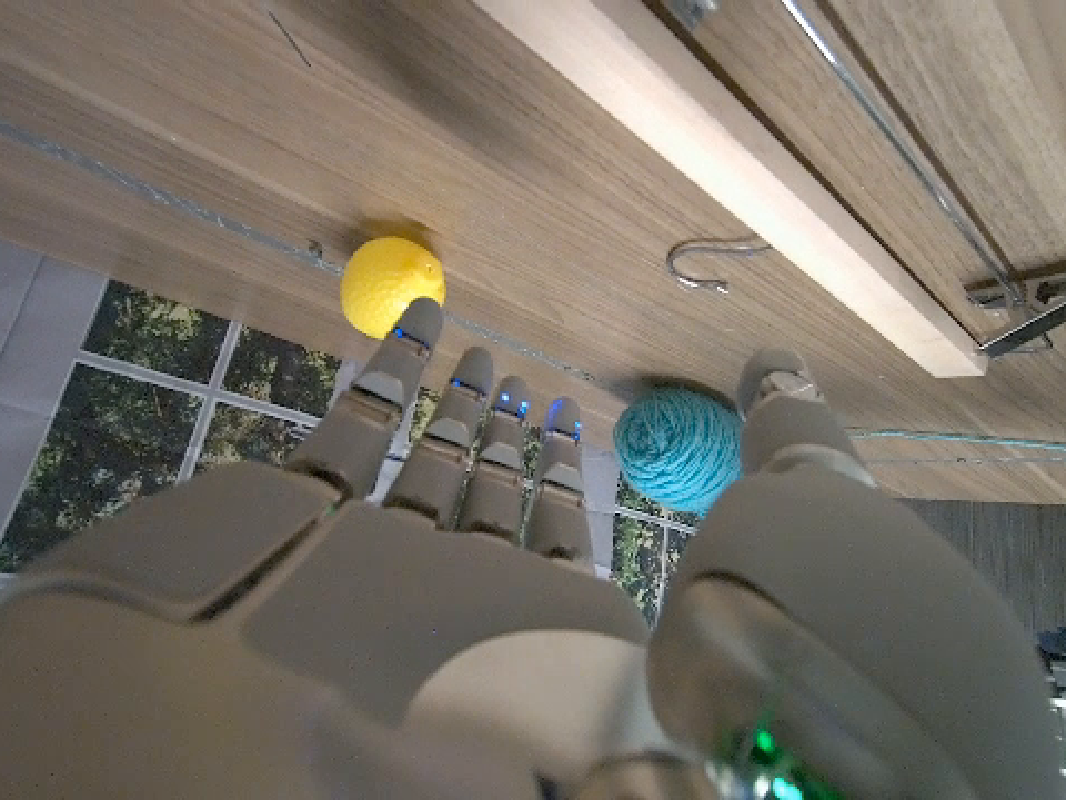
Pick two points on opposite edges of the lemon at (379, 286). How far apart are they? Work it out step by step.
Actual span ≈ 6.6 cm
Endpoints: (343, 307), (434, 256)
Span in the image = sqrt((434 - 343)^2 + (307 - 256)^2) = 104 px
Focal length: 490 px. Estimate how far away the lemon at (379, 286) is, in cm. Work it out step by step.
Depth = focal length * actual span / span in the image = 490 * 6.6 / 104 = 31.1 cm
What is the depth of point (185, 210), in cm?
34.1
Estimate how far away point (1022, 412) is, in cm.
38.7
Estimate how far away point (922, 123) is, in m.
0.18
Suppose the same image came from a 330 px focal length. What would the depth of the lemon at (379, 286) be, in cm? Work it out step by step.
Depth = focal length * actual span / span in the image = 330 * 6.6 / 104 = 20.9 cm
